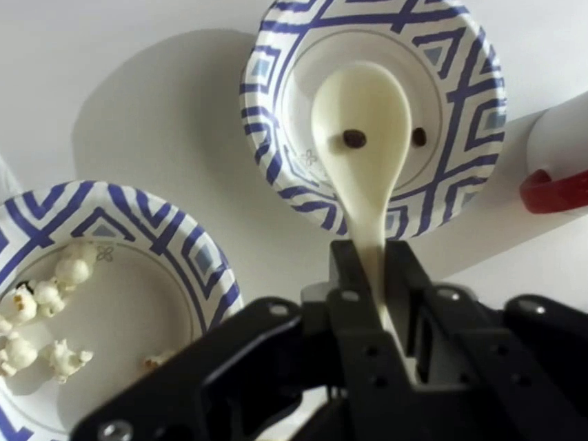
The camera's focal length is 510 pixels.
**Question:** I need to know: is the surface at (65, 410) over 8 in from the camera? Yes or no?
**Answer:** Yes.

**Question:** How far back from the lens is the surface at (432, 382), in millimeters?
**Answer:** 123 mm.

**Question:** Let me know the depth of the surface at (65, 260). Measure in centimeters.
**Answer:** 25.5 cm.

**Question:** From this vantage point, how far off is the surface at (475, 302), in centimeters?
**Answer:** 12.7 cm.

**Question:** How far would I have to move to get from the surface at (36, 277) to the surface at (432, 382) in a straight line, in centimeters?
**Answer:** 21.4 cm.

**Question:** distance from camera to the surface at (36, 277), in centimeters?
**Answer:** 25.7 cm.

